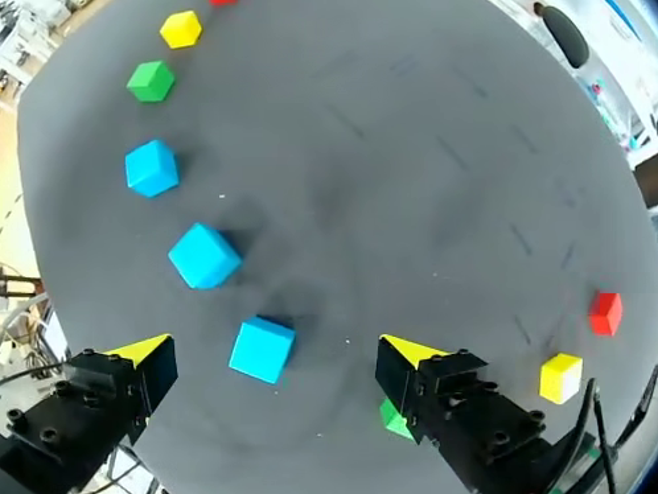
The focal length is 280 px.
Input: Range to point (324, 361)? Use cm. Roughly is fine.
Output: roughly 17 centimeters
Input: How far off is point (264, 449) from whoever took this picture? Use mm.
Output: roughly 165 millimeters
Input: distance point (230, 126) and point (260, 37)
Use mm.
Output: roughly 110 millimeters
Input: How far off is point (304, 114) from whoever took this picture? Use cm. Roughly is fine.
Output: roughly 20 centimeters
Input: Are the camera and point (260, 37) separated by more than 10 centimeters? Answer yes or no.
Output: yes
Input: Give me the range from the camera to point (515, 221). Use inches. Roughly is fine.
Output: roughly 7 inches
